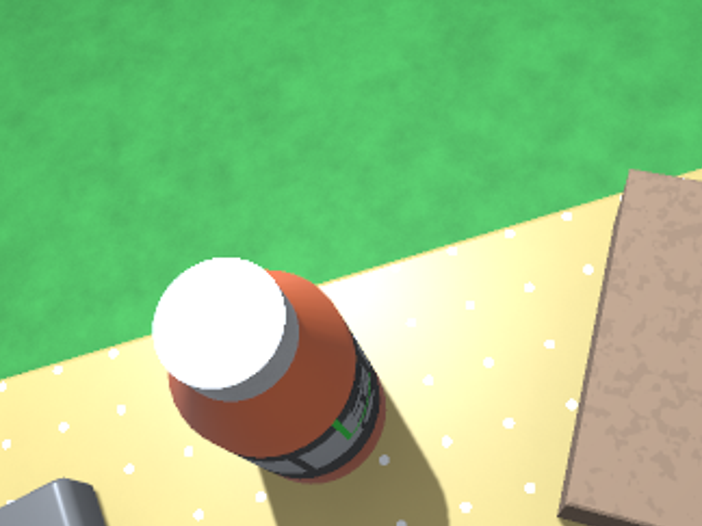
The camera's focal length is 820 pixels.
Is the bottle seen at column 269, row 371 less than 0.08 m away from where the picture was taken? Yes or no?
No.
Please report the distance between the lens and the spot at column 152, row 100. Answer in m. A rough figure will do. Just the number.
1.32
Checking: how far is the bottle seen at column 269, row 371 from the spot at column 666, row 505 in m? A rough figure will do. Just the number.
0.11
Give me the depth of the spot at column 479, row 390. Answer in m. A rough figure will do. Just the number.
0.26
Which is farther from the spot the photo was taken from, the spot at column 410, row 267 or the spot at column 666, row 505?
spot at column 410, row 267
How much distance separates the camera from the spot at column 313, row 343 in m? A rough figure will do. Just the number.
0.20
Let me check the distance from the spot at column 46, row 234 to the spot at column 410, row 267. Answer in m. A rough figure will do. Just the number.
1.09
